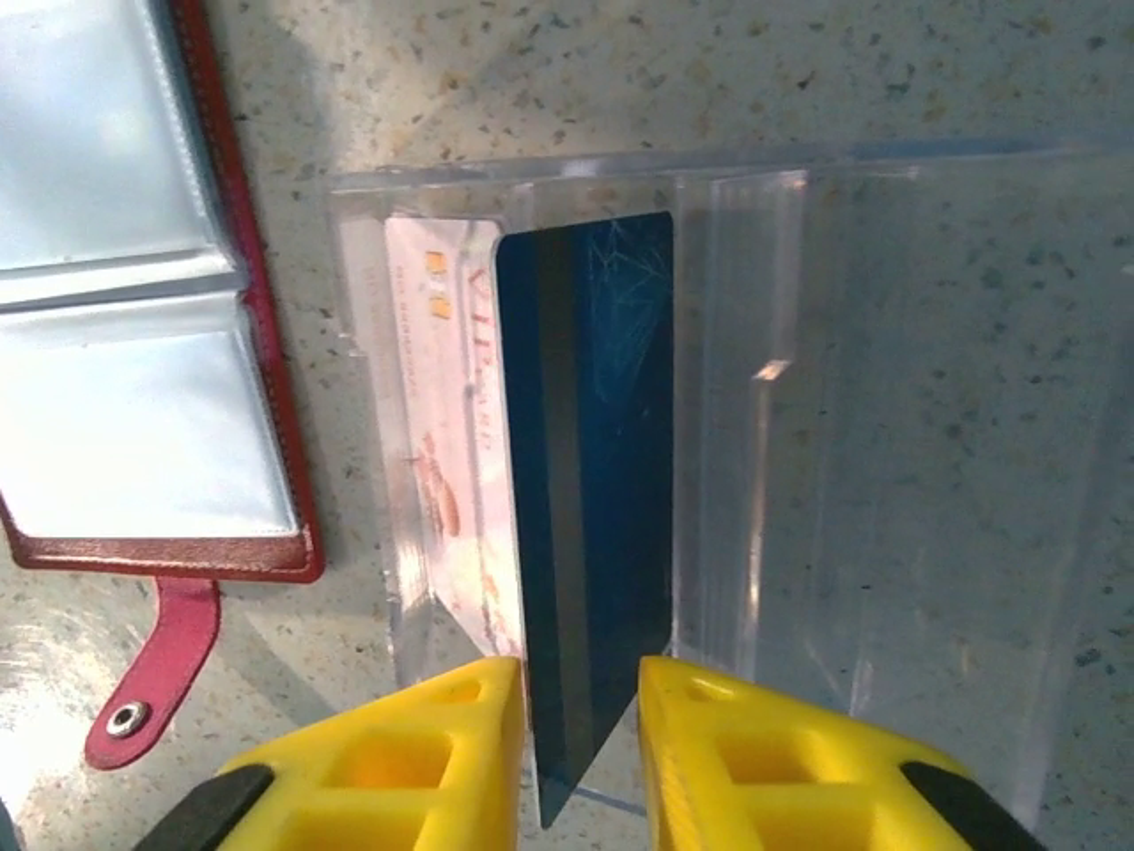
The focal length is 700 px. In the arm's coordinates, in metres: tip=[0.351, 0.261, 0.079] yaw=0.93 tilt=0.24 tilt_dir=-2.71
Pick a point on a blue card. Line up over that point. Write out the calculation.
Blue card: pixel (596, 444)
Where the gripper would land: (601, 620)
Error right in the picture: about -0.003 m
Error up in the picture: about 0.027 m
Picture right, in the arm's axes = (cos(yaw), sin(yaw)) = (cos(0.93), sin(0.93)) = (0.598, 0.802)
Picture up, in the arm's axes = (-sin(yaw), cos(yaw)) = (-0.802, 0.598)
Move = error right * picture right + error up * picture up = -0.003 * (0.598, 0.802) + 0.027 * (-0.802, 0.598) = (-0.023, 0.014) m
Target = tip + move = (0.351, 0.261) + (-0.023, 0.014) = (0.328, 0.275) m
Distance to move = sqrt((-0.023)^2 + 0.014^2) = 0.027 m
Lined up already (within 0.02 m)? 0.027 >= 0.02, so no
